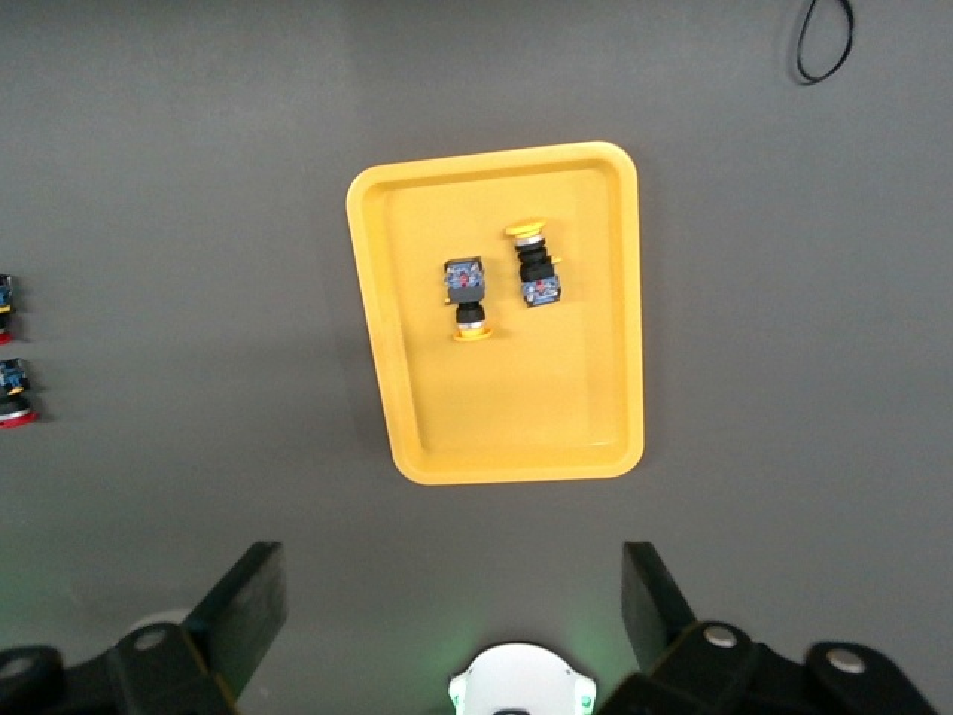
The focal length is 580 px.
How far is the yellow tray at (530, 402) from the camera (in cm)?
59.4
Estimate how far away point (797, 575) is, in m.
0.655
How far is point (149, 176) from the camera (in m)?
0.582
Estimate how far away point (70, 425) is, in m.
0.698
